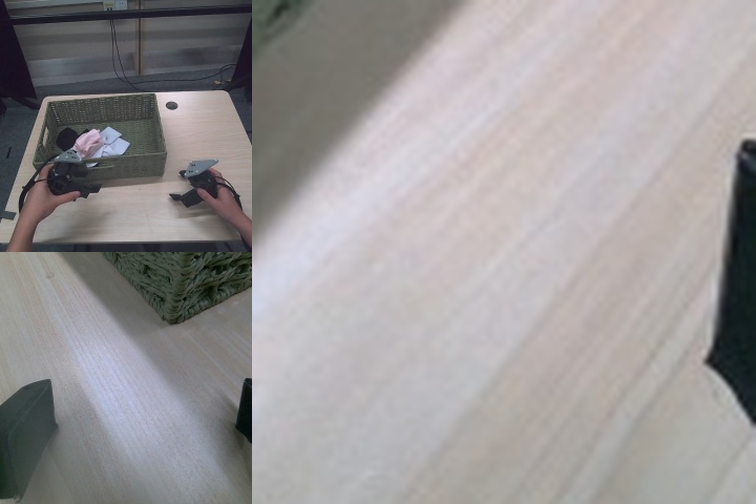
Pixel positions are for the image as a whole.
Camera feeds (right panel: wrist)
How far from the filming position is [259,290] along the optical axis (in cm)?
19.4

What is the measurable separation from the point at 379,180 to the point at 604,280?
50mm

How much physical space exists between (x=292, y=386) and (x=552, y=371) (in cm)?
5.1

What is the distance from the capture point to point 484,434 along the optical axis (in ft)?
0.658

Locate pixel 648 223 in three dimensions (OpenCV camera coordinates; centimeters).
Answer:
(2.9, -0.7, 22.8)

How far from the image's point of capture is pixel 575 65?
23.6cm

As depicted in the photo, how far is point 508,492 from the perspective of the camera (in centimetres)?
19.9

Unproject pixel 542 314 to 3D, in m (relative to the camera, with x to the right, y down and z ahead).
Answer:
(0.007, 0.012, 0.213)

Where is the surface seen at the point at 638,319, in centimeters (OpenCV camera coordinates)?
(2.6, 1.3, 22.0)

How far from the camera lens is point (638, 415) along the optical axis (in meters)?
0.213

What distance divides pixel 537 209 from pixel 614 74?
4.0 cm

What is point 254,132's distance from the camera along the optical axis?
0.203 meters

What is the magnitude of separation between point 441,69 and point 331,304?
5.9 centimetres

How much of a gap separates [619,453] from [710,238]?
0.172 feet

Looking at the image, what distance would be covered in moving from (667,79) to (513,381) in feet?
0.267

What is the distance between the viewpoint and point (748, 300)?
10.2cm

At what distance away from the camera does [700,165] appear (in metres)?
0.238

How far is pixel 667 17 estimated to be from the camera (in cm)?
24.9

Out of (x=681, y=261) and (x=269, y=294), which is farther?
(x=681, y=261)
